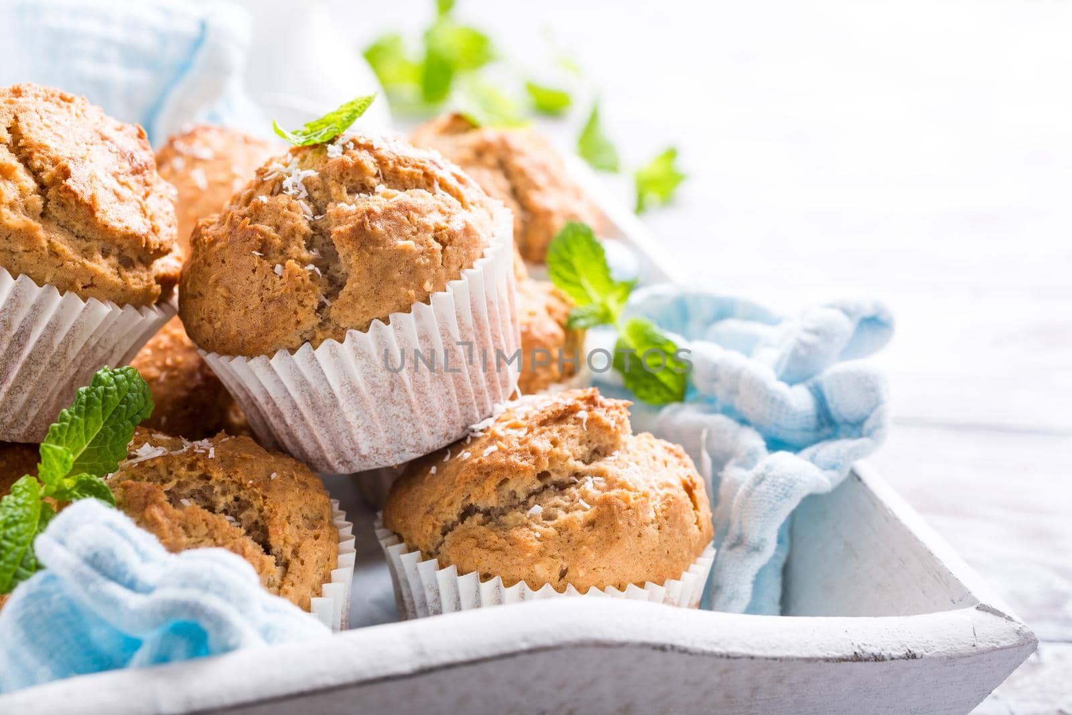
Question: The mint leaf seen at (94, 427) — depth? Give it in centimeters. Round it.
Answer: roughly 28cm

Question: Give the depth of the mint sprig seen at (607, 307) relative to the camera. Give it in centimeters. Round it.
Answer: roughly 38cm

Question: What's the camera's distance to the pleated cupcake wrapper seen at (474, 592)? Give it in centimeters. Round it.
Answer: roughly 31cm

Question: In the actual world, the mint leaf seen at (94, 427) is how far from the pleated cupcake wrapper seen at (474, 592)? Give it in centimeters. Round it.
Answer: roughly 8cm

